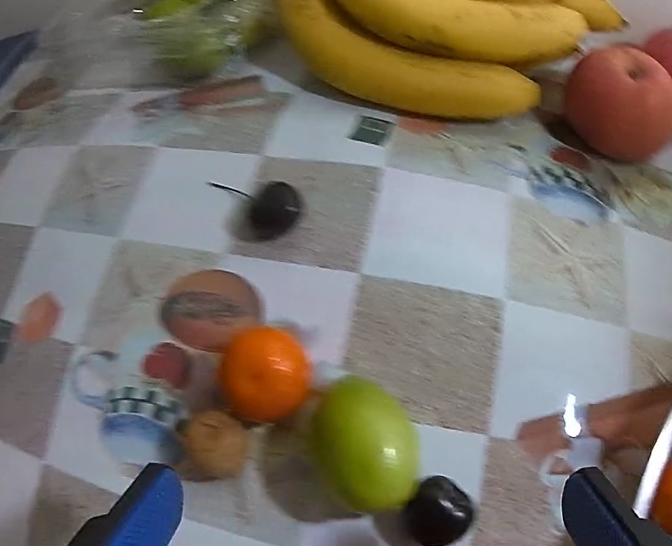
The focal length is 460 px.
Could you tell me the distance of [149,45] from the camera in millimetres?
258

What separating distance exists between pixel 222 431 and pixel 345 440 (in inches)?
1.89

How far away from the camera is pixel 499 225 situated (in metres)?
0.211

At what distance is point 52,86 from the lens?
1.028ft

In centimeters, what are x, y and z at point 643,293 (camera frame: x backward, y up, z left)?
(-19.1, -0.6, -15.2)

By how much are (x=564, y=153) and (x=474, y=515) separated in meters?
0.202

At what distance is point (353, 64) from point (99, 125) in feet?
0.564

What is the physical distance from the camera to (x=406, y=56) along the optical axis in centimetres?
23.3

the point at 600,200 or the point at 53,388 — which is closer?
the point at 53,388

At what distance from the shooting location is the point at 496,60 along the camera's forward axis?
22.3 cm

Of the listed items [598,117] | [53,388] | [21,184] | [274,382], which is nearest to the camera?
[274,382]

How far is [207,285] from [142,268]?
0.127 feet

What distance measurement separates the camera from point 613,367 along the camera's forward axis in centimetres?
17.6

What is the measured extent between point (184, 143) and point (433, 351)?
0.181 metres

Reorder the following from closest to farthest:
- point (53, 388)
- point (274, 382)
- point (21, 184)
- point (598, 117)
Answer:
point (274, 382) < point (53, 388) < point (598, 117) < point (21, 184)

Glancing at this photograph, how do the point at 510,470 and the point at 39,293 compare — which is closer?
the point at 510,470

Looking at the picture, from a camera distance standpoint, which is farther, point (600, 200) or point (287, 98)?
point (287, 98)

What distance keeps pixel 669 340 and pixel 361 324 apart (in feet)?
0.502

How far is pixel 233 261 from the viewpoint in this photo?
214mm

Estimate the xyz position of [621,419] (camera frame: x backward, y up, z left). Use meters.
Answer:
(-0.165, -0.061, -0.125)

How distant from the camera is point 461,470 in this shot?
0.163 m

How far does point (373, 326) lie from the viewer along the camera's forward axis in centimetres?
19.3

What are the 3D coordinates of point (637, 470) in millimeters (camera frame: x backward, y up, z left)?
(-153, -82, -131)
